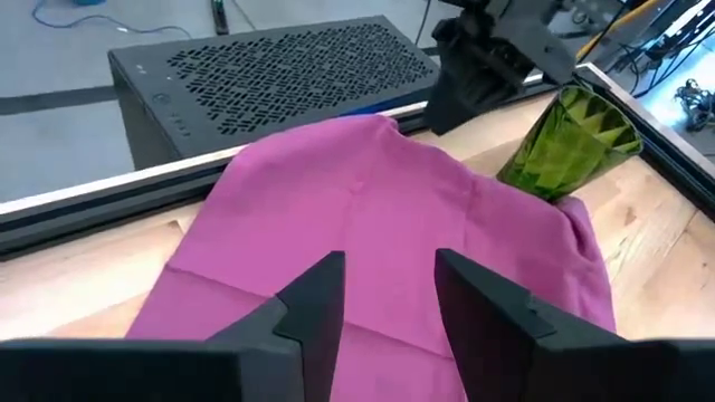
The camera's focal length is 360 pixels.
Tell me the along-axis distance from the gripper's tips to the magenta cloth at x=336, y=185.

0.219 m.

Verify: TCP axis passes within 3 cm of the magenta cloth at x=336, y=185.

No.

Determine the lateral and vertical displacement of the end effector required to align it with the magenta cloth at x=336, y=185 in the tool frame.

0.033 m to the left / 0.041 m down.

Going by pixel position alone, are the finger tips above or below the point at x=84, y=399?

Above.

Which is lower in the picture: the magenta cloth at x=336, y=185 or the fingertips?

The fingertips.

